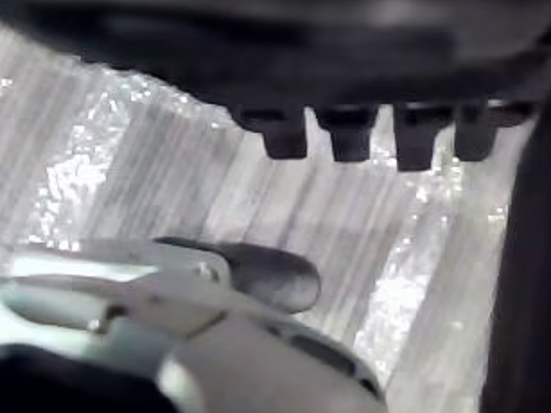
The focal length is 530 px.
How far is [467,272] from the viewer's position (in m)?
0.63

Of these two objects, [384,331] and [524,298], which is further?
[384,331]

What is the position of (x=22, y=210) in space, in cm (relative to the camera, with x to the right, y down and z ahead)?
(-27.0, 0.5, 65.5)

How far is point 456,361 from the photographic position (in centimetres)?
63.7

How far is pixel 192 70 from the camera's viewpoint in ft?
0.21

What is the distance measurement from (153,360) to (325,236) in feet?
1.83

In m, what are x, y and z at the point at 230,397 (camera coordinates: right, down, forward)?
(-0.006, 0.028, 0.081)

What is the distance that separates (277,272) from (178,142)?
190mm

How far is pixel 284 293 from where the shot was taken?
22.45 inches

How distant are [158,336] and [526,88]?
0.218 feet

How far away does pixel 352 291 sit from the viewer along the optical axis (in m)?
0.64

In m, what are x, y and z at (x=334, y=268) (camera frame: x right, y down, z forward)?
(0.072, 0.075, 0.640)

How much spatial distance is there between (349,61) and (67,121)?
63.7 centimetres

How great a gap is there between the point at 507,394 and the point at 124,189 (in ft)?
2.03

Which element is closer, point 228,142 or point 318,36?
point 318,36

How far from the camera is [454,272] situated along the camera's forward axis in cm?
62.9

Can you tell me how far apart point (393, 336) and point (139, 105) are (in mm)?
400

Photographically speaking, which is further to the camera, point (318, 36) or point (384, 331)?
point (384, 331)

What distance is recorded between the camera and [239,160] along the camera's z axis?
63.7cm

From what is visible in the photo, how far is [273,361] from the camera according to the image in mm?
96

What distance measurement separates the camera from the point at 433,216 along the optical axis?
0.63 m
